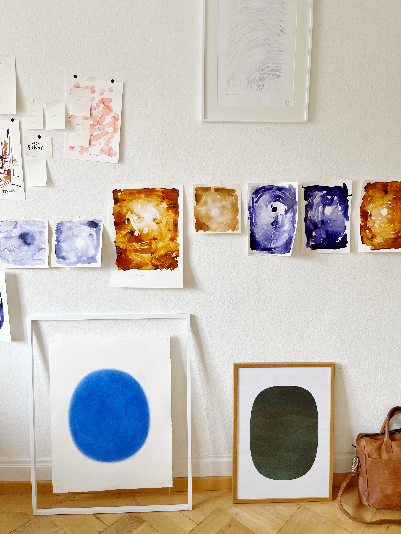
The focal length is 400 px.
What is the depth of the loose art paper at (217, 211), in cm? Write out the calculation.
Edge pixels: (217, 185), (217, 232)
Actual size ≈ 19.1 cm
Apparent size = 232 - 185 = 47 px
Depth = focal length × actual size / apparent size = 400 × 19.1 / 47 = 162.6 cm
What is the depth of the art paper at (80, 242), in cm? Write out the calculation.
Edge pixels: (52, 242), (101, 242)
Actual size ≈ 20.0 cm
Apparent size = 101 - 52 = 49 px
Depth = focal length × actual size / apparent size = 400 × 20.0 / 49 = 163.3 cm
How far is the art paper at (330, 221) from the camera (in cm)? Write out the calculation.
Edge pixels: (330, 182), (330, 252)
Actual size ≈ 28.9 cm
Apparent size = 252 - 182 = 70 px
Depth = focal length × actual size / apparent size = 400 × 28.9 / 70 = 165.1 cm
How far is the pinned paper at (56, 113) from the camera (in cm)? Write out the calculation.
Edge pixels: (55, 100), (55, 129)
Actual size ≈ 11.0 cm
Apparent size = 129 - 100 = 29 px
Depth = focal length × actual size / apparent size = 400 × 11.0 / 29 = 151.7 cm
